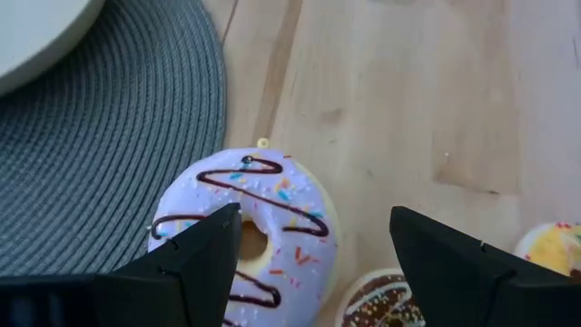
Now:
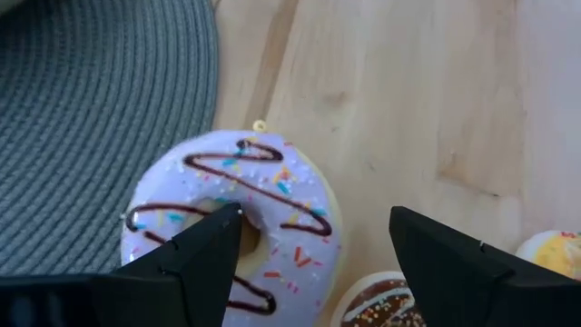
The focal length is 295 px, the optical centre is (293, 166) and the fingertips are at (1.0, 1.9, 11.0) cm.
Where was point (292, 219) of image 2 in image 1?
[292, 223]
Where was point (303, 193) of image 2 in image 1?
[301, 199]
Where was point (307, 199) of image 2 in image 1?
[305, 204]
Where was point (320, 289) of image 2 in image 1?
[320, 283]
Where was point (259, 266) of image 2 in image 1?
[265, 265]
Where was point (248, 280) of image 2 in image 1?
[256, 277]
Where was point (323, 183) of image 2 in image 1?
[319, 189]
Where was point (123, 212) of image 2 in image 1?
[149, 224]
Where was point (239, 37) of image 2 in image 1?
[244, 66]
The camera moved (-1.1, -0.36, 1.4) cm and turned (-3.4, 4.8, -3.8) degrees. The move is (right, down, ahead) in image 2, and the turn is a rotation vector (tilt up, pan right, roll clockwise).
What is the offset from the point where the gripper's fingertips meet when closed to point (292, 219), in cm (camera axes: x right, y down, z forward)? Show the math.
In image 1: (292, 223)
Lens distortion: small
With the camera's turn undone = (292, 223) rotated by (3.4, -4.8, 3.8) degrees = (264, 204)
Shift in x = 264 - 292 = -28 px
Pixels from centre = 264 - 293 = -29 px
Depth = (focal length * move right - pixels from centre * move ahead) / shift = (295 * (-1.1) - (-29) * 1.4) / (-28) = (-324.5 - (-40.6)) / (-28) = -283.9 / (-28) = 10.1 cm
Right of the camera = (x - centre x) * depth / focal length = (292 - 293) * 10.1 / 295 = 0.0 cm
Down from the camera = (y - centre y) * depth / focal length = (219 - 166) * 10.1 / 295 = 1.8 cm
Offset = (right, down, depth) - fingertips = (0.0, 1.8, 10.1) - (1.0, 1.9, 11.0) = (-1.0, -0.1, -0.9) cm
Between the fingers? yes
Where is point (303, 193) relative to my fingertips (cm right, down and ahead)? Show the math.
In image 1: (301, 199)
Lens distortion: small
With the camera's turn undone = (301, 199) rotated by (3.4, -4.8, 3.8) degrees = (275, 181)
Shift in x = 275 - 303 = -28 px
Pixels from centre = 275 - 293 = -18 px
Depth = (focal length * move right - pixels from centre * move ahead) / shift = (295 * (-1.1) - (-18) * 1.4) / (-28) = (-324.5 - (-25.2)) / (-28) = -299.3 / (-28) = 10.7 cm
Right of the camera = (x - centre x) * depth / focal length = (303 - 293) * 10.7 / 295 = 0.4 cm
Down from the camera = (y - centre y) * depth / focal length = (193 - 166) * 10.7 / 295 = 1.0 cm
Offset = (right, down, depth) - fingertips = (0.4, 1.0, 10.7) - (1.0, 1.9, 11.0) = (-0.6, -0.9, -0.3) cm
Between the fingers? yes
